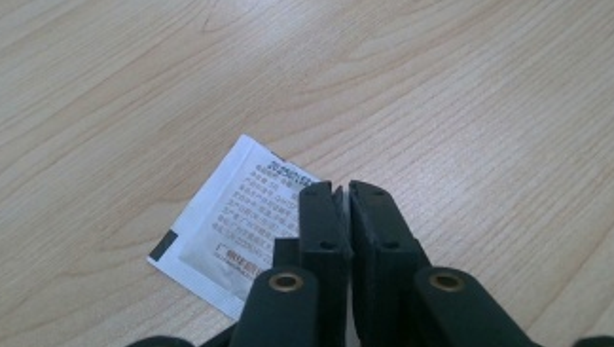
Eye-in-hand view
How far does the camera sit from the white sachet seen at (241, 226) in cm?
12.6 centimetres

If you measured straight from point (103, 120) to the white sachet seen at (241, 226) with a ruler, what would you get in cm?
6.7 centimetres

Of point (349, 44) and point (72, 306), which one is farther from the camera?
Point (349, 44)

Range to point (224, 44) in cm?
16.2 centimetres

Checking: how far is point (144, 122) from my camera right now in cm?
14.5 centimetres

